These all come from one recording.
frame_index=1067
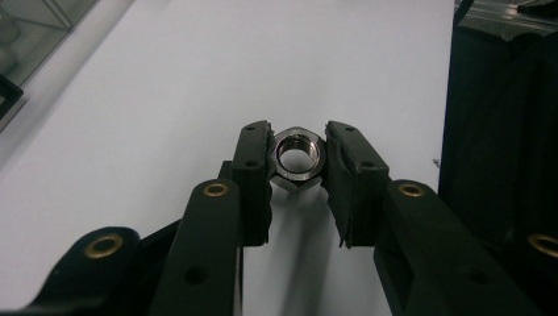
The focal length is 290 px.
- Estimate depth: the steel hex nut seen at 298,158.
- 0.113 m
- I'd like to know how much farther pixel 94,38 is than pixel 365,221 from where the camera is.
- 0.077 m
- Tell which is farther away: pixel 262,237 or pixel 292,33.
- pixel 292,33
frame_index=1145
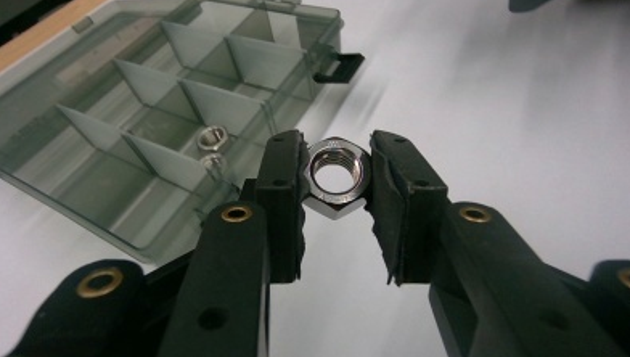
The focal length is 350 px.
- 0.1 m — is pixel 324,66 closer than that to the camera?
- no
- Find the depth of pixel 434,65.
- 0.257 m
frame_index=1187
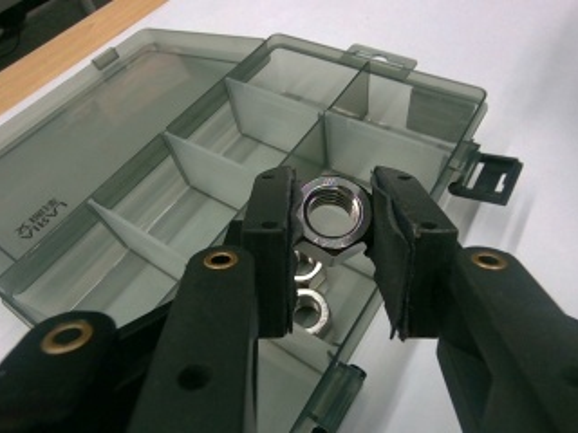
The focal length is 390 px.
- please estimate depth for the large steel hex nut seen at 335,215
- 0.106 m
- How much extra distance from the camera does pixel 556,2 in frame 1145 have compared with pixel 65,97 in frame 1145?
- 0.067 m
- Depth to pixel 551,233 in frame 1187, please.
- 0.183 m
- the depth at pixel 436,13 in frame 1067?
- 0.155 m
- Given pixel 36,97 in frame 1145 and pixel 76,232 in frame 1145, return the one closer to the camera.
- pixel 76,232 in frame 1145
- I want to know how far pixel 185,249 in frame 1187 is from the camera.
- 0.205 m
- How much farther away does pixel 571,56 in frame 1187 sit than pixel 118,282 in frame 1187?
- 0.058 m
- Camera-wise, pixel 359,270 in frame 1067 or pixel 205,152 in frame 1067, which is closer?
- pixel 359,270 in frame 1067
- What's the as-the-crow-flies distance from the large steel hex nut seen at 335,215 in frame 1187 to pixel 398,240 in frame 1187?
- 0.024 m
